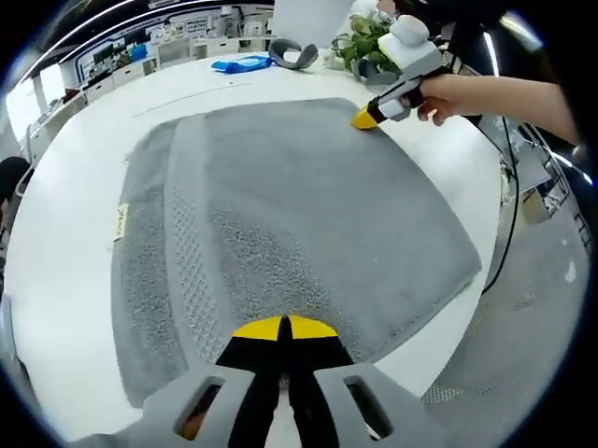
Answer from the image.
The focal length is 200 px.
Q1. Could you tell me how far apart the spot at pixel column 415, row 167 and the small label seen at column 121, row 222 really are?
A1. Around 366 mm.

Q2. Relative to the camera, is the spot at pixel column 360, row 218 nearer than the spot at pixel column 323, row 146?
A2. Yes.

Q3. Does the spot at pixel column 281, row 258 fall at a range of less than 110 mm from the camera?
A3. No.

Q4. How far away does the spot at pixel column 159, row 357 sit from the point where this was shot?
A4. Around 92 mm.

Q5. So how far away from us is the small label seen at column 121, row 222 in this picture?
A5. Around 142 mm.

